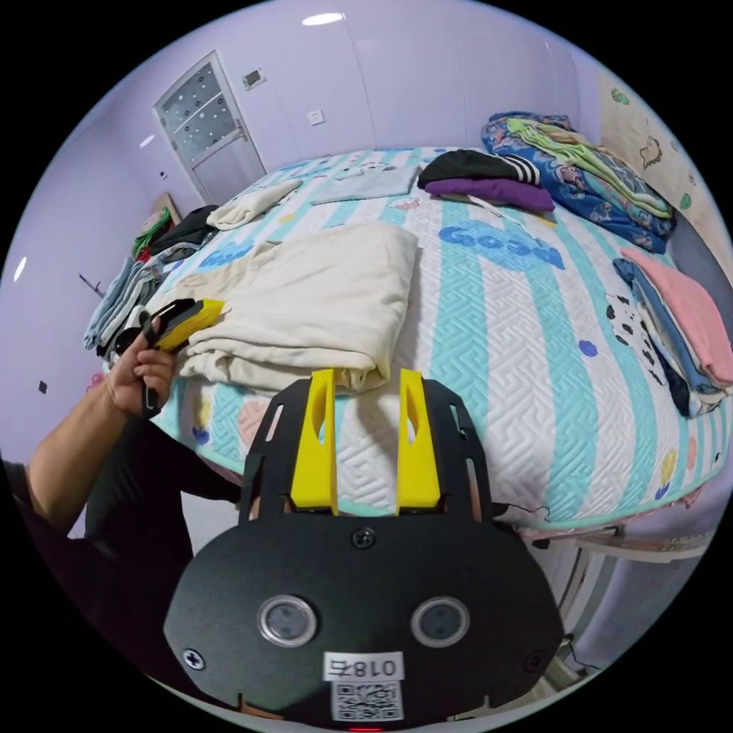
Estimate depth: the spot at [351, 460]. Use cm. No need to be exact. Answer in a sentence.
The spot at [351, 460] is at a depth of 20 centimeters.
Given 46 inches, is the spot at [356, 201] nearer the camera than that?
Yes.
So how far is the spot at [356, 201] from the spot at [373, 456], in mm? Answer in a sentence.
In the real scene, the spot at [356, 201] and the spot at [373, 456] are separated by 618 millimeters, point to point.
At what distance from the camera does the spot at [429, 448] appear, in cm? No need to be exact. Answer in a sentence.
The spot at [429, 448] sits 8 centimeters from the camera.
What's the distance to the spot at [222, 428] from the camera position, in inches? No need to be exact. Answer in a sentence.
The camera is separated from the spot at [222, 428] by 10 inches.
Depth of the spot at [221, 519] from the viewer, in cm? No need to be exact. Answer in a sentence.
The distance from the camera to the spot at [221, 519] is 72 centimeters.
